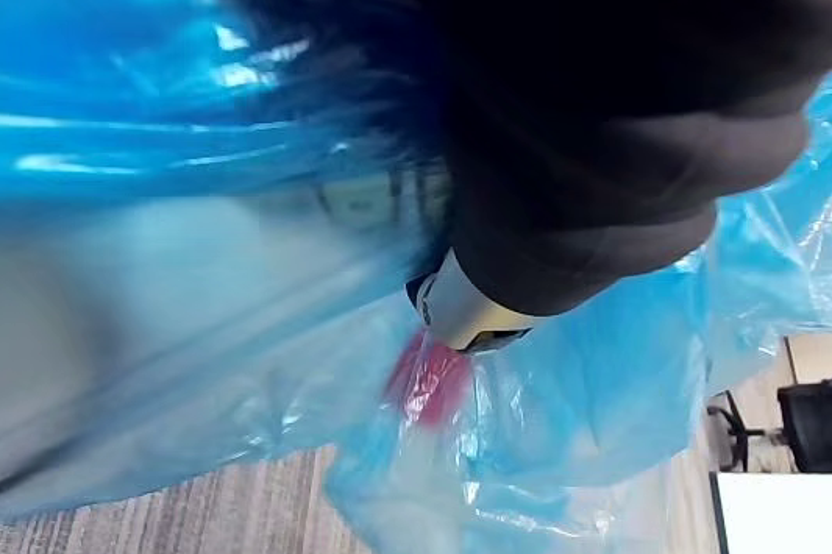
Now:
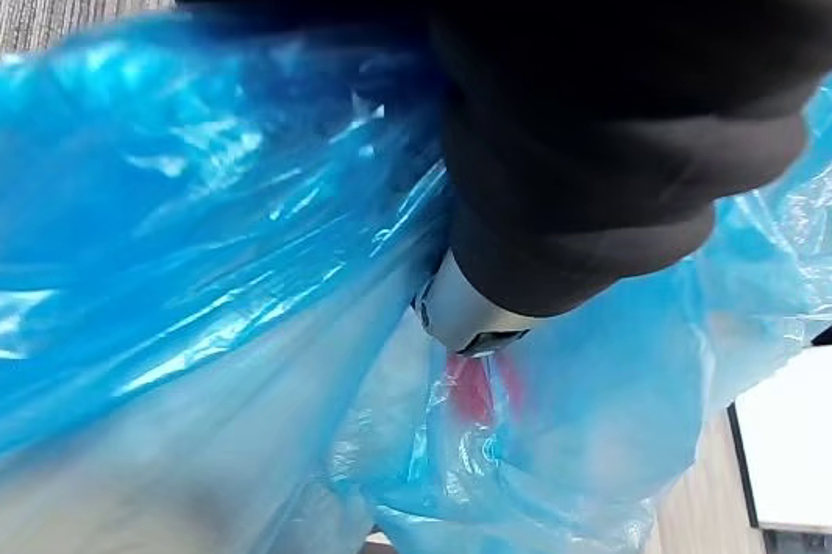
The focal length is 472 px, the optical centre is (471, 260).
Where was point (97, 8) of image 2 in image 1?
hidden
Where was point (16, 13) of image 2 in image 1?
hidden
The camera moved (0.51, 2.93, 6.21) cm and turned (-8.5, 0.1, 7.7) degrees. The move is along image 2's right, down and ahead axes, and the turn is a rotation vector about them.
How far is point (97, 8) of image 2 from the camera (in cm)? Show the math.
Same point in image 1: hidden, so can't triangulate
Estimated depth: about 54.7 cm
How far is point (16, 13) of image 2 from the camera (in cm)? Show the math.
Same point in image 1: hidden, so can't triangulate
Estimated depth: about 49.0 cm
